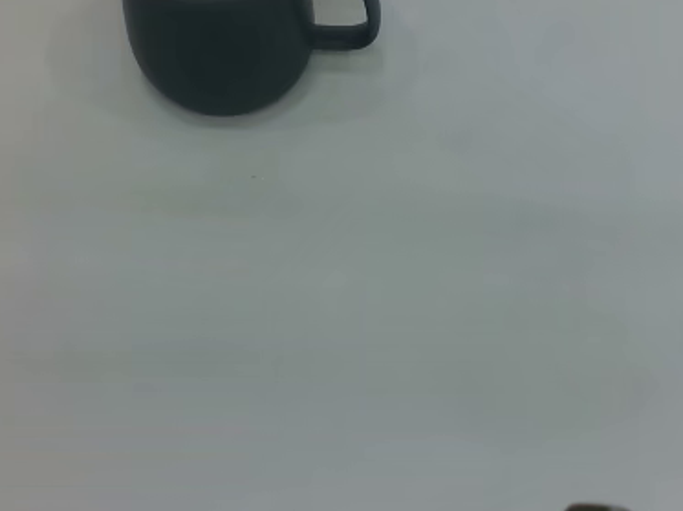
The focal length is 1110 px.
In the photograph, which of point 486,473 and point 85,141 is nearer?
point 486,473

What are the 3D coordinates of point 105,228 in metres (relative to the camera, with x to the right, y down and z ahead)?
(-0.115, -0.013, 0.544)

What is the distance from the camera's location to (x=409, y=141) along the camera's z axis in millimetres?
566

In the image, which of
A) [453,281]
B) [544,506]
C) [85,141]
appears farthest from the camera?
[85,141]

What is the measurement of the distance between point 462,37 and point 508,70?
3.2cm

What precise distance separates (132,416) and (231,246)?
0.096m

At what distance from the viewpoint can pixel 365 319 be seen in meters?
0.516

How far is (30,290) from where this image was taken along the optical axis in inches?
20.76

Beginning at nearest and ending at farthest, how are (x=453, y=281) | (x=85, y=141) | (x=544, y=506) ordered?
(x=544, y=506) < (x=453, y=281) < (x=85, y=141)

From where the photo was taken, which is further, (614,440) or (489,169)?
(489,169)

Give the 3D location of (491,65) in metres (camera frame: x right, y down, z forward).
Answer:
(0.079, -0.101, 0.589)

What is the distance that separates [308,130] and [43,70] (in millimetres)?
146

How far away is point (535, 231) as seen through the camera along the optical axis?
538 mm

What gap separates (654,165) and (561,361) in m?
0.121

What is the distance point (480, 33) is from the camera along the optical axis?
60.0 cm

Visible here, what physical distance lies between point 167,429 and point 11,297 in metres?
0.102

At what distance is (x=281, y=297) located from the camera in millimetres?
522

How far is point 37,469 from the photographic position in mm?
483

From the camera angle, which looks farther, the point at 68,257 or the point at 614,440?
the point at 68,257

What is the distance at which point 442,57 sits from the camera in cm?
59.3

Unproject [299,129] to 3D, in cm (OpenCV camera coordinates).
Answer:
(-2.2, -6.5, 57.2)

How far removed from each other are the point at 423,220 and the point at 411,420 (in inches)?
4.11

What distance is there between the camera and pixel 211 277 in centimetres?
52.9
